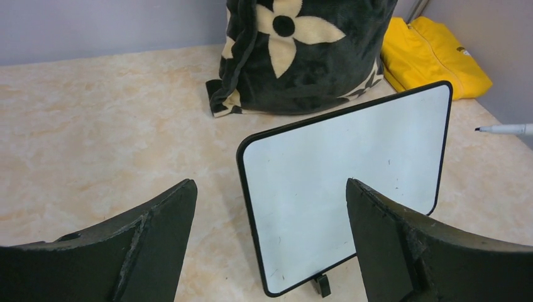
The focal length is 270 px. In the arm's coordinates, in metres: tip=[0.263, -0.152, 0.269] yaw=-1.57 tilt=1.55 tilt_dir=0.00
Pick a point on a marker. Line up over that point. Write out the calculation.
Marker: pixel (518, 130)
Where the gripper would land: (244, 290)
Gap right in the image ≈ 0.204 m
Gap up in the image ≈ 0.072 m
Image right, in the arm's axes = (cos(yaw), sin(yaw)) = (cos(-1.57), sin(-1.57)) = (0.001, -1.000)
Image up, in the arm's axes = (-sin(yaw), cos(yaw)) = (1.000, 0.001)
Move = gap right × image right + gap up × image up = 0.204 × (0.001, -1.000) + 0.072 × (1.000, 0.001) = (0.072, -0.204) m
Goal = tip + move = (0.263, -0.152) + (0.072, -0.204) = (0.335, -0.356) m
Length of the move = √(0.072² + (-0.204)²) = 0.216 m
Lined up already (within 0.02 m)? 0.216 ≥ 0.02, so no
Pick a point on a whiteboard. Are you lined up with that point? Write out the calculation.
Whiteboard: pixel (374, 143)
Where the gripper would land: (244, 290)
Gap right in the image ≈ 0.134 m
Gap up in the image ≈ 0.127 m
Image right, in the arm's axes = (cos(yaw), sin(yaw)) = (cos(-1.57), sin(-1.57)) = (0.001, -1.000)
Image up, in the arm's axes = (-sin(yaw), cos(yaw)) = (1.000, 0.001)
Move = gap right × image right + gap up × image up = 0.134 × (0.001, -1.000) + 0.127 × (1.000, 0.001) = (0.127, -0.134) m
Goal = tip + move = (0.263, -0.152) + (0.127, -0.134) = (0.390, -0.286) m
Length of the move = √(0.127² + (-0.134)²) = 0.185 m
Lined up (within 0.02 m)? 0.185 ≥ 0.02, so no
